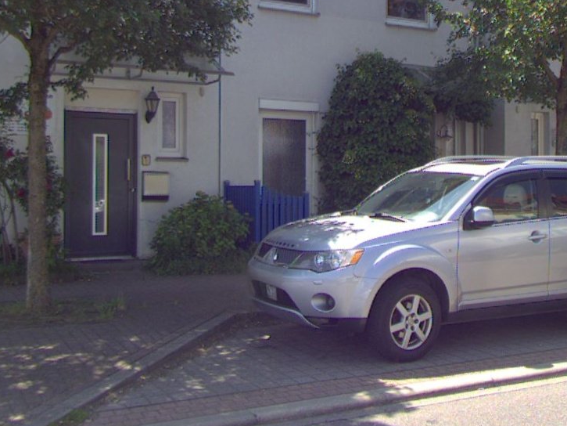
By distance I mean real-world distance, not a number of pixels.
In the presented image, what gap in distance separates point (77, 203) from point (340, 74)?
450cm

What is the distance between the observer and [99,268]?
1033 cm

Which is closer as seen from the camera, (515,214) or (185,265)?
(515,214)

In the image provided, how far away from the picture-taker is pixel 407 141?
38.3 ft

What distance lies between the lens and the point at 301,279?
246 inches

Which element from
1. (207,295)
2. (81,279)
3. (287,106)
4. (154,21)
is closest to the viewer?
(154,21)

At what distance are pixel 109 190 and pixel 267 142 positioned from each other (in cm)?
266

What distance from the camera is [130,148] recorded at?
11.5m

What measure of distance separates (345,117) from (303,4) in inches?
85.8

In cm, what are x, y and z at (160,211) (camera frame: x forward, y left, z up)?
(1149, 179, 2)

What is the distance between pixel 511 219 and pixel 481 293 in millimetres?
714

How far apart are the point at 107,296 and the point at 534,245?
431 centimetres

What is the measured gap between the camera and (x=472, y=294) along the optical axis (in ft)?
22.1

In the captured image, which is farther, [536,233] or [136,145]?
[136,145]

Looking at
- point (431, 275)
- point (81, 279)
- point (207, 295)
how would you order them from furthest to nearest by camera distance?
point (81, 279) > point (207, 295) > point (431, 275)

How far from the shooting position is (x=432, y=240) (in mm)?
6471

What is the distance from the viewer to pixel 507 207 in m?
7.57

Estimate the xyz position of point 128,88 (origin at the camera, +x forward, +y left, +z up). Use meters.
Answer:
(11.44, 2.27, 1.75)

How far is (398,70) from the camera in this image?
11.9 meters

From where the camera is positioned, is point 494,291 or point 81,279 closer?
point 494,291

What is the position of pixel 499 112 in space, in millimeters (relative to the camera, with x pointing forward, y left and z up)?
(13750, -3944, 1762)

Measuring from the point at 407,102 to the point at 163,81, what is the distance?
378 centimetres

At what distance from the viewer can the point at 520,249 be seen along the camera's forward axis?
6954 mm
